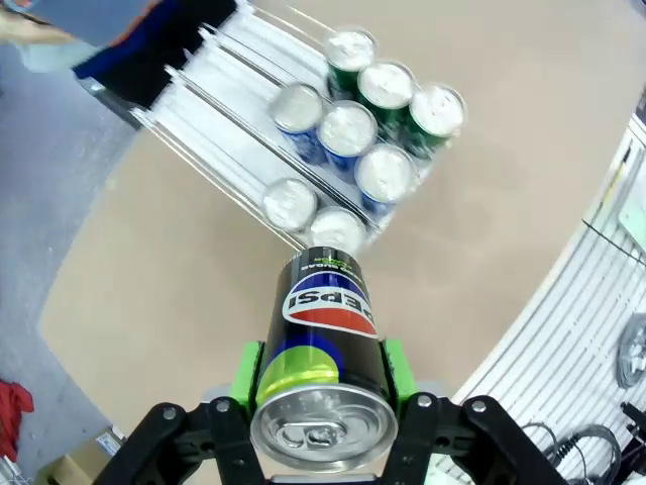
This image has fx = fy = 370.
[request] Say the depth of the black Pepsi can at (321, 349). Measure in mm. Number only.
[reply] 112
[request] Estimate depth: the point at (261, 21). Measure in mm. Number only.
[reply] 465
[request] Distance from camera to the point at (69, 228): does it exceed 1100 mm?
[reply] yes
